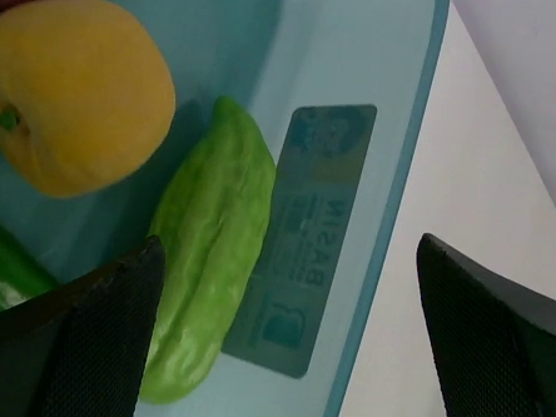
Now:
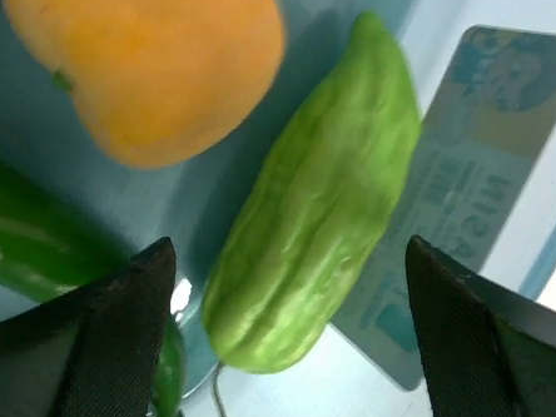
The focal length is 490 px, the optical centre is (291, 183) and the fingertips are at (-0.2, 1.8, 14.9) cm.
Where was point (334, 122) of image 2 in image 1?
[213, 166]
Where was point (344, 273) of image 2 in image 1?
[233, 290]
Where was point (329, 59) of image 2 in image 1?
[197, 133]
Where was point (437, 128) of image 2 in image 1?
[286, 178]
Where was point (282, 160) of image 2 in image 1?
[173, 201]
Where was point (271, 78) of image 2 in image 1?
[168, 126]
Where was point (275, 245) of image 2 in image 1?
[177, 266]
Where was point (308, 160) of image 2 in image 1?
[197, 196]
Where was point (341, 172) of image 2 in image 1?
[223, 203]
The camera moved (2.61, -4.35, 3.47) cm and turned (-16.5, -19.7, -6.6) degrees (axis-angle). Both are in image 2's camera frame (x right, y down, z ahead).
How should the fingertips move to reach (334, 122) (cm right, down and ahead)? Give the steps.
In image 1: (213, 166)
Lens distortion: small
Corrected for the turn = (213, 166) rotated by (16.5, 19.7, 6.6) degrees = (396, 18)
Shift in y = 18 − 122 = -104 px
Pixels from centre = 18 − 183 = -165 px
Depth = (focal length × move down − pixels from centre × move ahead) / shift = (490 × (-4.35) − (-165) × 3.47) / (-104) = (-2131.5 − (-572.55)) / (-104) = -1558.95 / (-104) = 15.0 cm
Right of the camera = (x − centre x) × depth / focal length = (334 − 291) × 15.0 / 490 = 1.3 cm
Down from the camera = (y − centre y) × depth / focal length = (122 − 183) × 15.0 / 490 = -1.9 cm
From the fingertips = (right, down, depth) − fingertips = (1.3, -1.9, 15.0) − (-0.2, 1.8, 14.9) = (1.5, -3.7, 0.1) cm
Between the fingers? no
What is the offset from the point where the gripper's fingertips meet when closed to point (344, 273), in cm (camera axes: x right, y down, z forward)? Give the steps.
In image 1: (233, 290)
Lens distortion: small
Corrected for the turn = (233, 290) rotated by (16.5, 19.7, 6.6) degrees = (400, 149)
Shift in y = 149 − 273 = -124 px
Pixels from centre = 149 − 183 = -34 px
Depth = (focal length × move down − pixels from centre × move ahead) / shift = (490 × (-4.35) − (-34) × 3.47) / (-124) = (-2131.5 − (-117.98)) / (-124) = -2013.52 / (-124) = 16.2 cm
Right of the camera = (x − centre x) × depth / focal length = (344 − 291) × 16.2 / 490 = 1.8 cm
Down from the camera = (y − centre y) × depth / focal length = (273 − 183) × 16.2 / 490 = 3.0 cm
From the fingertips = (right, down, depth) − fingertips = (1.8, 3.0, 16.2) − (-0.2, 1.8, 14.9) = (2.0, 1.2, 1.3) cm
Between the fingers? maybe
